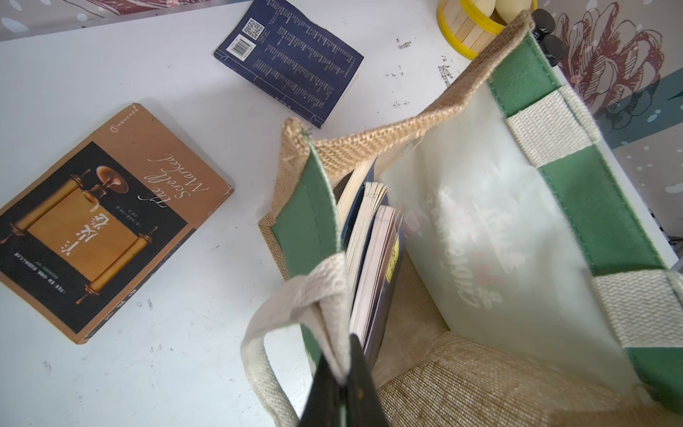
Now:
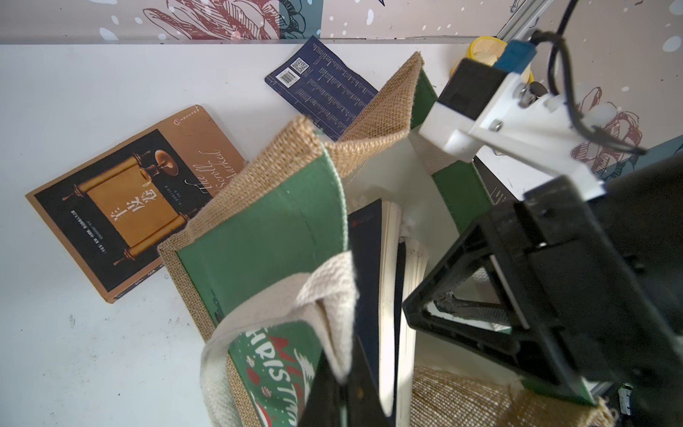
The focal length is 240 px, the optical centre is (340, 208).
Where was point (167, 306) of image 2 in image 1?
[146, 335]
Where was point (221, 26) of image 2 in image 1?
out of view
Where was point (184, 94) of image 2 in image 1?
[121, 89]
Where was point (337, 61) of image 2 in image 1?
[297, 15]
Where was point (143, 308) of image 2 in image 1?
[121, 341]
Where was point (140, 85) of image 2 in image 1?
[65, 86]
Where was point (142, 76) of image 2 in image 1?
[66, 74]
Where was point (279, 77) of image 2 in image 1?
[230, 49]
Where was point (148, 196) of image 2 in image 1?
[100, 222]
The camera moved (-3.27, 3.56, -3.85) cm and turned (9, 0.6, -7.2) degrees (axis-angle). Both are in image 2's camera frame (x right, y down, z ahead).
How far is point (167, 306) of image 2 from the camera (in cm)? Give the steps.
In image 1: (146, 335)
Lens distortion: small, but non-square pixels can throw off triangulation
Estimated depth ≈ 27.8 cm
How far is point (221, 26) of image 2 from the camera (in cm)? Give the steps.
In image 1: out of view, so can't triangulate
Estimated depth ≈ 44.1 cm
